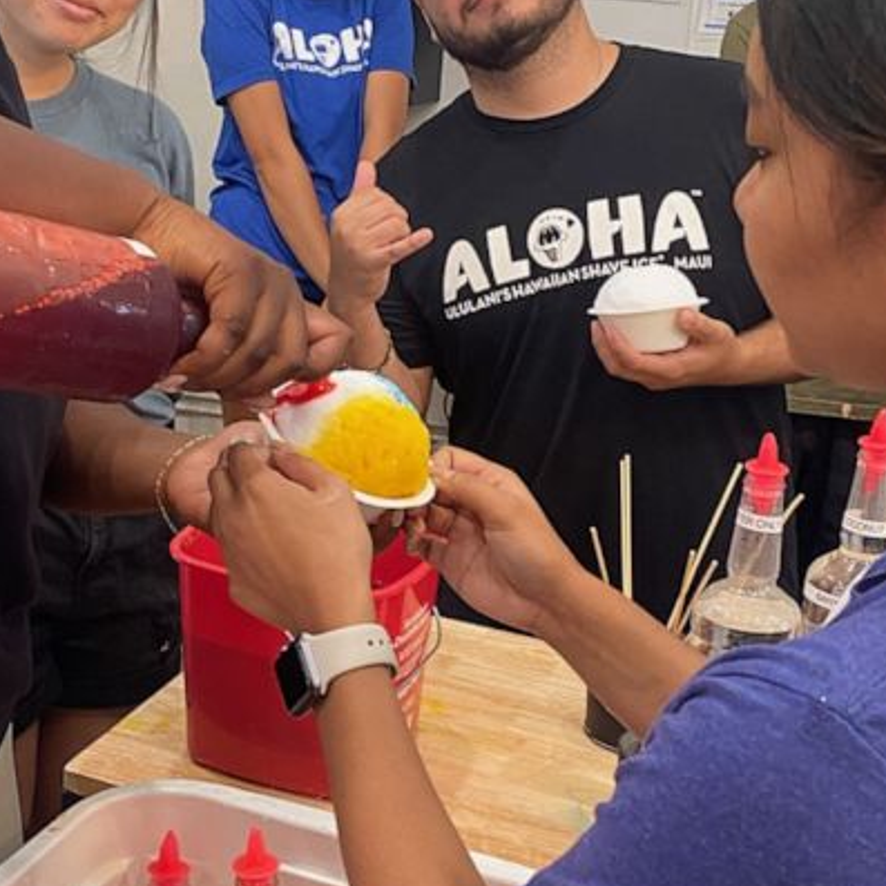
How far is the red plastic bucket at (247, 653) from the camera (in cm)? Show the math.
Edge pixels: (210, 536), (212, 774)
Physical span ≈ 21.6 cm
Span in the image = √((212 − 210)² + (774 − 536)²) = 238 px
Focal length ≈ 1540 px
Depth = focal length × physical span / span in the image = 1540 × 21.6 / 238 = 139.8 cm
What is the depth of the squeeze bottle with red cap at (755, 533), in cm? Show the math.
Edge pixels: (776, 440), (698, 648)
Physical span ≈ 21.1 cm
Span in the image = √((776 − 698)² + (648 − 440)²) = 222 px
Depth = focal length × physical span / span in the image = 1540 × 21.1 / 222 = 146.4 cm
